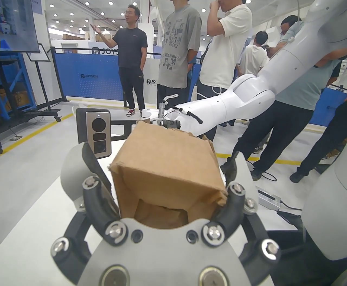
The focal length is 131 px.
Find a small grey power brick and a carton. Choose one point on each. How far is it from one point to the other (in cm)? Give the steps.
Small grey power brick: at (268, 199), depth ≈ 109.9 cm
Carton: at (165, 168), depth ≈ 8.3 cm
Offset across the image ≈ 101.8 cm
Depth offset = 109.9 − 8.3 = 101.6 cm
Distance = √(offset across the image² + depth offset²) = √(101.8² + 101.6²) = 143.8 cm
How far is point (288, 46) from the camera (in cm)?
31.4
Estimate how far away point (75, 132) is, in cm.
184.4
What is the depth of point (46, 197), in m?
0.344
